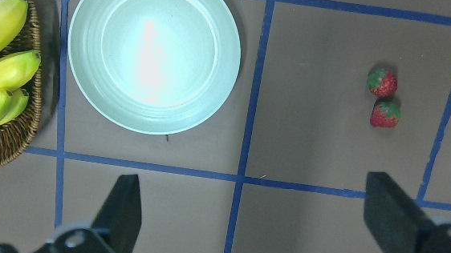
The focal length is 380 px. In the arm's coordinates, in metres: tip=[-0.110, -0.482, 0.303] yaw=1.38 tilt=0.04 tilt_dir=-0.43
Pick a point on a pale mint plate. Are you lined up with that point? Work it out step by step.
Pale mint plate: at (155, 40)
Where the gripper would land: (241, 63)
Error right in the image ≈ -0.101 m
Error up in the image ≈ 0.029 m
Image right, in the arm's axes = (cos(yaw), sin(yaw)) = (cos(1.38), sin(1.38)) = (0.190, 0.982)
Image up, in the arm's axes = (-sin(yaw), cos(yaw)) = (-0.982, 0.190)
Move = error right × image right + error up × image up = -0.101 × (0.190, 0.982) + 0.029 × (-0.982, 0.190) = (-0.048, -0.094) m
Goal = tip + move = (-0.110, -0.482) + (-0.048, -0.094) = (-0.158, -0.576) m
Length of the move = √((-0.048)² + (-0.094)²) = 0.106 m
Lined up (within 0.02 m)? 0.106 ≥ 0.02, so no
